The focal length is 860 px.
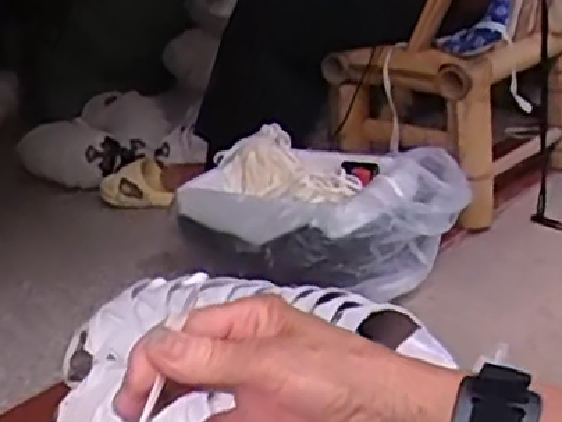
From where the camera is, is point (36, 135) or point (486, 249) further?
point (36, 135)

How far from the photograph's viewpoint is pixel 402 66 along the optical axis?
4.941 ft

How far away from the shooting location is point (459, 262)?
145.8 centimetres

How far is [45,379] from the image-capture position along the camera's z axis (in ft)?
4.147

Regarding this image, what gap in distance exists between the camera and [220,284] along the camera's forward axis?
0.951 m

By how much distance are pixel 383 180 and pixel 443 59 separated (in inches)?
10.40

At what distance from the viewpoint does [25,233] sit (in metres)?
1.985

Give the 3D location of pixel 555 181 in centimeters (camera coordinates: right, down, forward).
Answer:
(58.1, -6.2, 179.6)

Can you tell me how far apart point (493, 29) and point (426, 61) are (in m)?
0.123

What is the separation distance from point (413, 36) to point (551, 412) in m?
1.206

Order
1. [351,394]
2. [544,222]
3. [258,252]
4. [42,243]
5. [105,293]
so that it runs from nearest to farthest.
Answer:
[351,394], [258,252], [105,293], [544,222], [42,243]

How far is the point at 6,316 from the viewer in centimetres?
142.3

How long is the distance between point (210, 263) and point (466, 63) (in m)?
0.549

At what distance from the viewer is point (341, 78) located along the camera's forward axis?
5.217 ft

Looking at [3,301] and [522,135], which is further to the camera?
[522,135]

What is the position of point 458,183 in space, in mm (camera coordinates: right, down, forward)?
(294, -46, 1413)

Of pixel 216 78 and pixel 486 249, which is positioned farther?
pixel 216 78

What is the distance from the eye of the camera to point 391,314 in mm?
925

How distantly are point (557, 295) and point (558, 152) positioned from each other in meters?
0.484

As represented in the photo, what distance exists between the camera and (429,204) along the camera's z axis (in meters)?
1.365

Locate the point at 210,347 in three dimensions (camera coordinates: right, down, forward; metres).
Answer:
(-0.032, 0.062, 0.397)

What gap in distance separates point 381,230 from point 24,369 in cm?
56.5

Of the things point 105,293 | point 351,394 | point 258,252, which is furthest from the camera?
point 105,293
